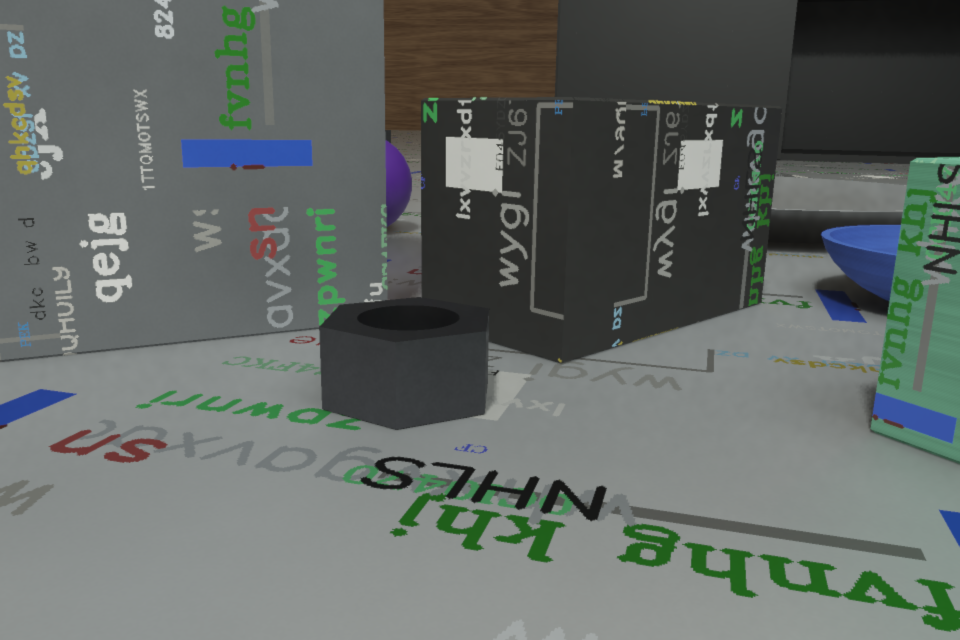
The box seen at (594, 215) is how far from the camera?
0.22m

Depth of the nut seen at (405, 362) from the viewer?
0.17m

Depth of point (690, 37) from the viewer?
1.41m

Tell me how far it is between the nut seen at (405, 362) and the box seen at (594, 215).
0.08m

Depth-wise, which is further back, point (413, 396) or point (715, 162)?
Point (715, 162)

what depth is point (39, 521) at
0.13m

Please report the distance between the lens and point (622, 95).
1.46m

